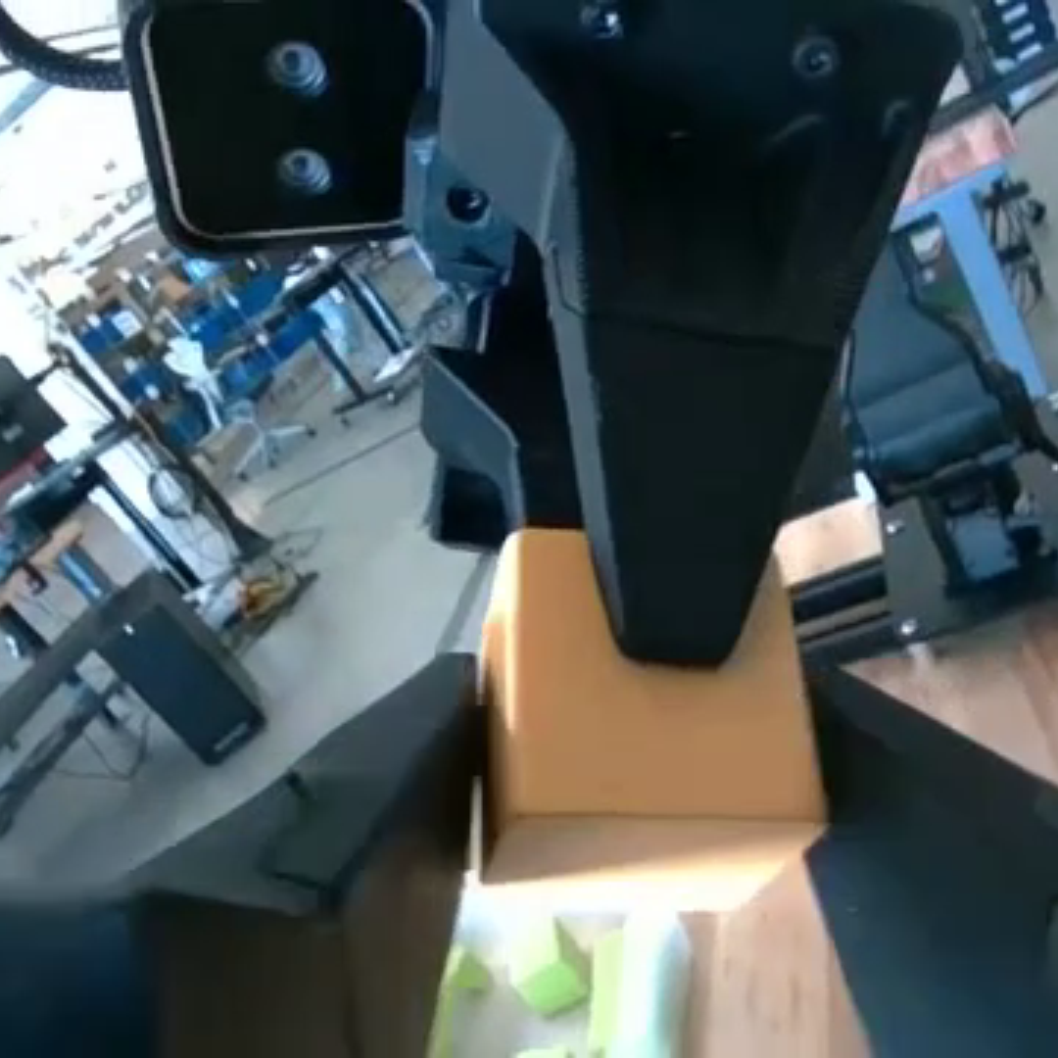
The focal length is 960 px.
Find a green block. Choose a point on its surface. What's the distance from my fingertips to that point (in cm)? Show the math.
Where the fingertips would meet: pixel (647, 704), depth ≈ 11.0 cm
Green block: pixel (548, 971), depth ≈ 47.2 cm
Ahead = object depth − fingertip depth = 47.2 − 11.0 = 36.2 cm
Right of the fingertips ≈ -1.5 cm
Down from the fingertips ≈ 19.6 cm
Straight-line distance = √(ahead² + right² + down²) = √(36.2² + (-1.5)² + 19.6²) = 41.2 cm
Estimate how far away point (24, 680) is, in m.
3.422
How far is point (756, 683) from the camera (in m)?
0.097
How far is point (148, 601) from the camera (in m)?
3.330
